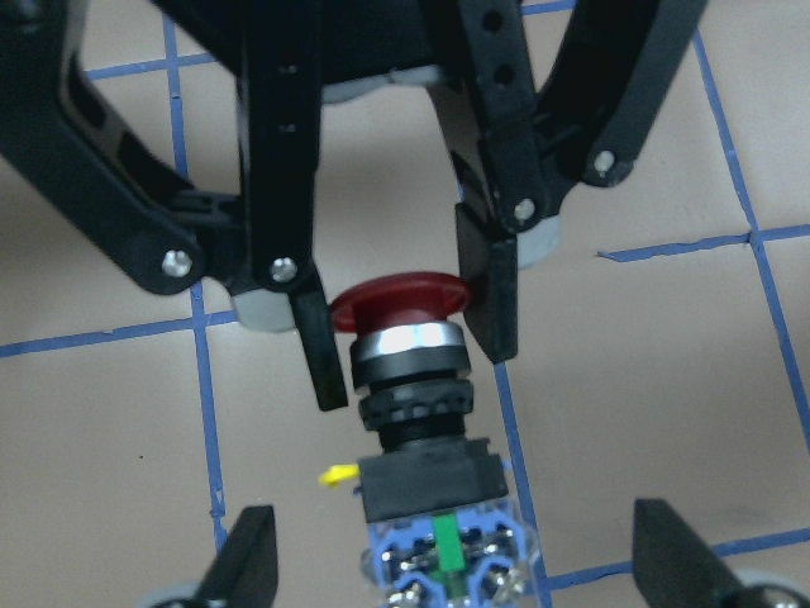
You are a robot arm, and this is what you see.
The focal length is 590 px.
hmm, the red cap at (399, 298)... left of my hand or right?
left

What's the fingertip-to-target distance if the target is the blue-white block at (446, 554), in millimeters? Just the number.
35

